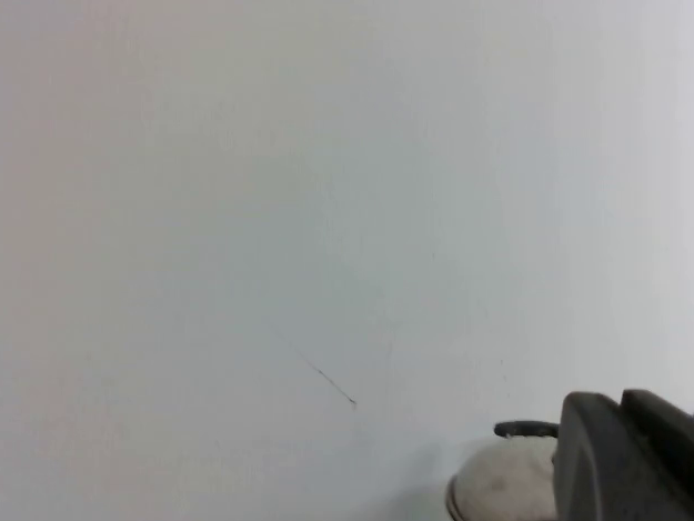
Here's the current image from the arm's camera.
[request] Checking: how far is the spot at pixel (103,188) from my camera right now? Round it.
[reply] 22 inches.
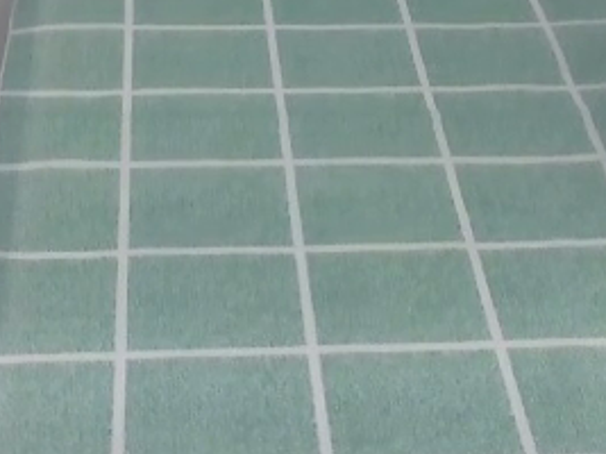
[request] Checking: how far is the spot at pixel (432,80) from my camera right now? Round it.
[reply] 19 inches.
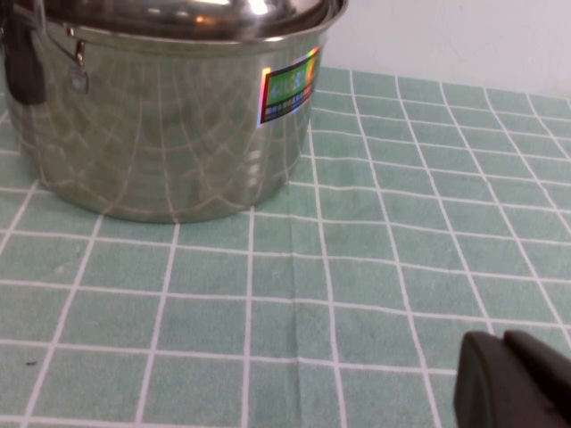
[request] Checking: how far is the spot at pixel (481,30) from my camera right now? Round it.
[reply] 23 inches.
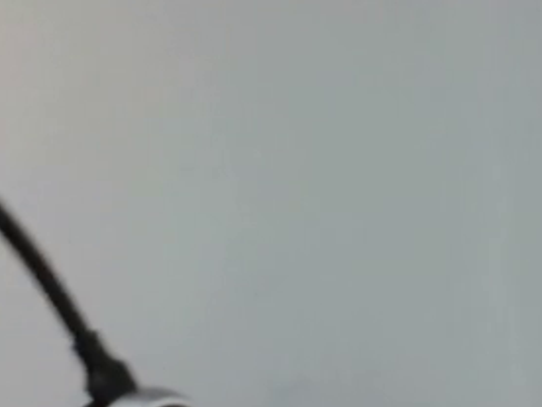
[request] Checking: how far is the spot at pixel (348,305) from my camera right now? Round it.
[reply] 28 inches.
